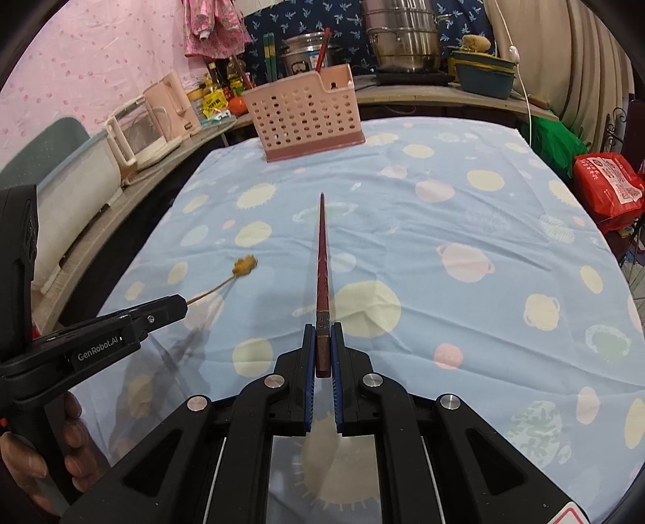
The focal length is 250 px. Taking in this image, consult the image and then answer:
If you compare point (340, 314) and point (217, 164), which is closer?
point (340, 314)

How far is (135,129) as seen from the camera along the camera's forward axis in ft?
1.663

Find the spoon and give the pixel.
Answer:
[238,270]

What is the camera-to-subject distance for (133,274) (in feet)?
0.993

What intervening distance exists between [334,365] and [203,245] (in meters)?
0.270

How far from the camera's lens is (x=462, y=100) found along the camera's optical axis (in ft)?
1.627

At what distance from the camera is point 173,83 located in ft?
1.588

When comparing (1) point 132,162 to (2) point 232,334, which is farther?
(1) point 132,162

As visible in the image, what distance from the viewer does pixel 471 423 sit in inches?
2.09

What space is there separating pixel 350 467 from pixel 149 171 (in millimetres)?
715

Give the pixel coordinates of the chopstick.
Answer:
(321, 258)

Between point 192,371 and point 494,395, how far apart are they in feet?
0.744

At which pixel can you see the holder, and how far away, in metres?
(306, 117), 0.361 metres

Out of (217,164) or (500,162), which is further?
(217,164)

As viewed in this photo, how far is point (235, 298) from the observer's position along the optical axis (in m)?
0.221

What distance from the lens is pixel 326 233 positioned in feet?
0.820

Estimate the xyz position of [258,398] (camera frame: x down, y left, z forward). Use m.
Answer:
(0.039, 0.020, 0.068)

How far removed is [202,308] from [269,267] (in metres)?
0.079

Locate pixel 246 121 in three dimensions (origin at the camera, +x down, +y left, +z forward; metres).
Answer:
(-0.480, 0.251, 0.672)

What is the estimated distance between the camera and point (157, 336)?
0.691ft
